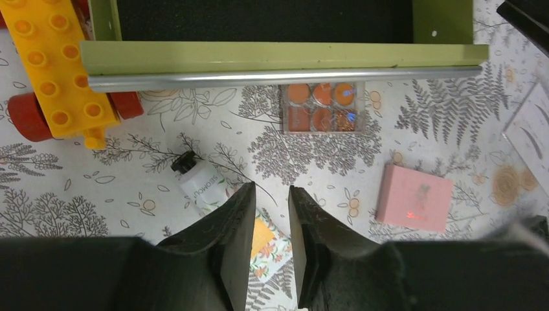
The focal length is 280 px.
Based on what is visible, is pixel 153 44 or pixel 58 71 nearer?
pixel 153 44

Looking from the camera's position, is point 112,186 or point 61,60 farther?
point 112,186

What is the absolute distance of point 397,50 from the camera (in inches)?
6.44

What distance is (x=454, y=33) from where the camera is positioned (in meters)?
0.20

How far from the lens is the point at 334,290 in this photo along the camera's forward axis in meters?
0.06

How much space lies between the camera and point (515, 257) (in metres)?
0.03

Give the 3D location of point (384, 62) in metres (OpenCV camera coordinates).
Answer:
(0.064, -0.057, 0.163)

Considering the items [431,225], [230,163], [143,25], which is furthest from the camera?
[431,225]

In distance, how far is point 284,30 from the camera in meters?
0.20

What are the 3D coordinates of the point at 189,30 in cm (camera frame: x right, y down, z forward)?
(-5.6, -8.3, 17.9)

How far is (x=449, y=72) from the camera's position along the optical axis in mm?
185

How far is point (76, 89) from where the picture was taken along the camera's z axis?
0.486 feet

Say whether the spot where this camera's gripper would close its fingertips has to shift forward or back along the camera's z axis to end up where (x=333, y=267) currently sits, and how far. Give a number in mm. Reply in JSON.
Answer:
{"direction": "back", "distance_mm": 101}

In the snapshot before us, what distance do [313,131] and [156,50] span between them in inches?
4.99

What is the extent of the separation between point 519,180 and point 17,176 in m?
0.45

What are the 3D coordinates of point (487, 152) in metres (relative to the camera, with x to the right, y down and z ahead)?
(0.226, -0.006, 0.294)

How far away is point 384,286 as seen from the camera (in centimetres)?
3.6

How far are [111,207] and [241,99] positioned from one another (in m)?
0.12

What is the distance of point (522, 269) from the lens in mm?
32

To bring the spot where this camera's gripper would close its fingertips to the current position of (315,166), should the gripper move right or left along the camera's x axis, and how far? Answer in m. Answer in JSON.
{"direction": "right", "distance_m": 0.035}

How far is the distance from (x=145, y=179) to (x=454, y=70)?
221mm

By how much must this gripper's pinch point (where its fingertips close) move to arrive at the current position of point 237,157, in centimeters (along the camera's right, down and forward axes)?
(-2.7, -1.9, 5.8)

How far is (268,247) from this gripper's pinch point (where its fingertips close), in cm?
7.7

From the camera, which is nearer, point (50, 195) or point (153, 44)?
point (153, 44)

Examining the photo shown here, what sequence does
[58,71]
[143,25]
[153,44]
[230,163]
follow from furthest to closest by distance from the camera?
[230,163] → [143,25] → [58,71] → [153,44]

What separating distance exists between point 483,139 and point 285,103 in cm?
22.7

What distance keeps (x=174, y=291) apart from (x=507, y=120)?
1.258 ft
